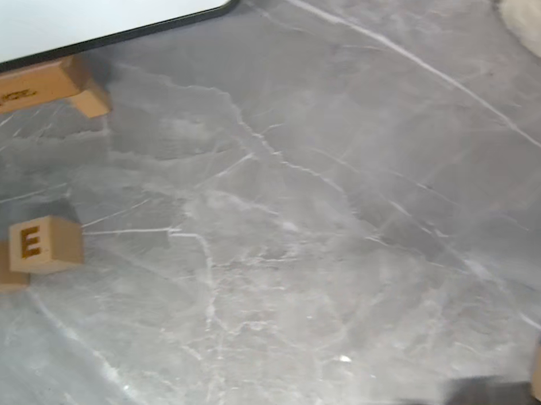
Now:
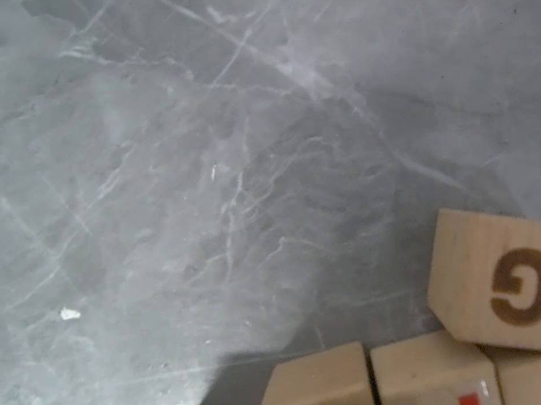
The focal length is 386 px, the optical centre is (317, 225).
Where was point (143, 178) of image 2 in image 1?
[393, 300]
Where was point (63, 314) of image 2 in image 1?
[342, 358]
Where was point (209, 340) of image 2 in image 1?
[410, 388]
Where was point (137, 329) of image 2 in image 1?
[376, 373]
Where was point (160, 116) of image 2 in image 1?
[405, 273]
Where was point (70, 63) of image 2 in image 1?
[368, 242]
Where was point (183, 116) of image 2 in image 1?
[416, 275]
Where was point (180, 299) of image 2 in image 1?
[401, 363]
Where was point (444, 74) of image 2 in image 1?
out of view
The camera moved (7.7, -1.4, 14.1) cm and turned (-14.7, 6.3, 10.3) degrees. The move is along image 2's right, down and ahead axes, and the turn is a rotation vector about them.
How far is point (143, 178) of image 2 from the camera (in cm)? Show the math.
Match in image 1: (393, 300)
Lens distortion: small, but non-square pixels can throw off triangulation
Depth ≈ 12.0 cm
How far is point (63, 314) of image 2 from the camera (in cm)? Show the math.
Match in image 1: (342, 358)
Lens distortion: small, but non-square pixels can throw off triangulation
Depth ≈ 12.3 cm
